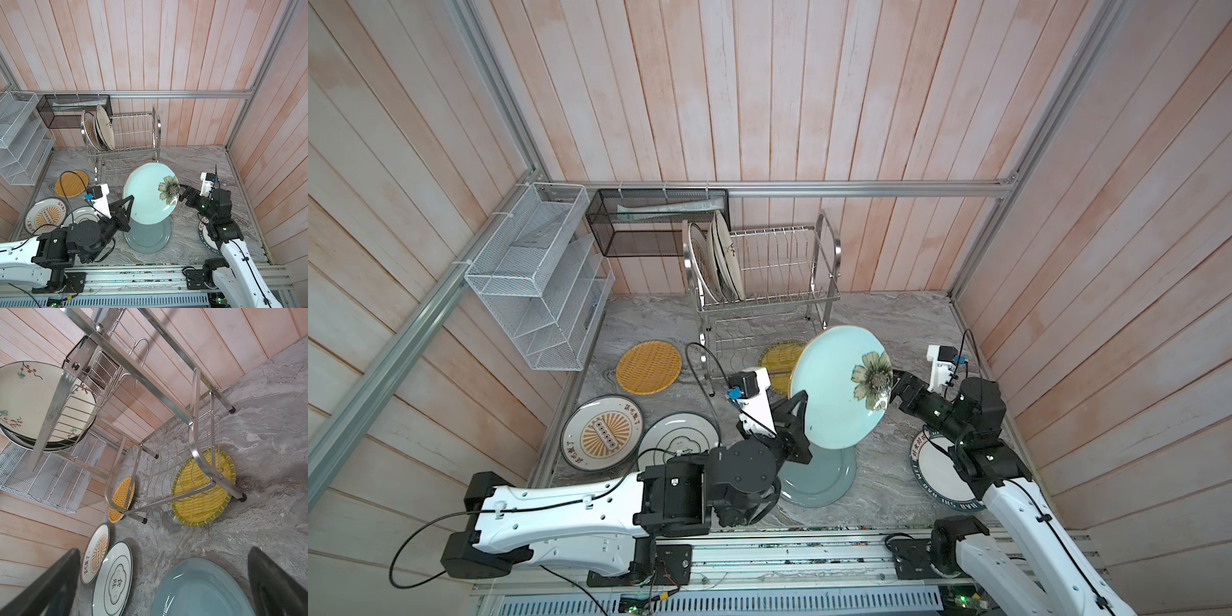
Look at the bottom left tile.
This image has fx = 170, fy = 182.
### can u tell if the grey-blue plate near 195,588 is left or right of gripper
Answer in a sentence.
The lateral correction needed for the grey-blue plate near 195,588 is to the right.

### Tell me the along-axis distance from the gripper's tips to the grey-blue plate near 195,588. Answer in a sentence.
The fingertips would draw level with the grey-blue plate near 195,588 after a forward move of 0.114 m.

